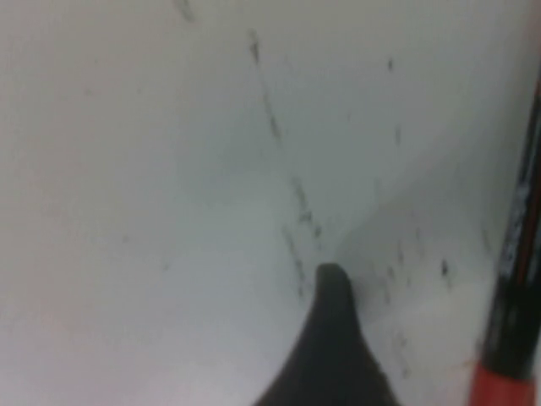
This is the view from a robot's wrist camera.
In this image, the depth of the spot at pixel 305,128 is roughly 109 millimetres.
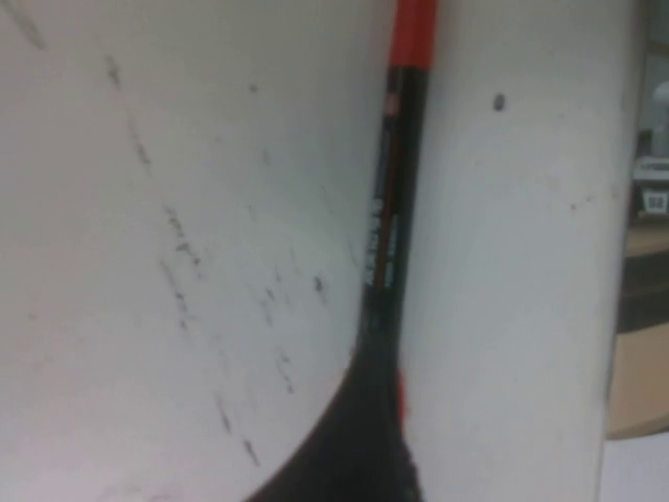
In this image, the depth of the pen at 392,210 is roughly 144 millimetres.
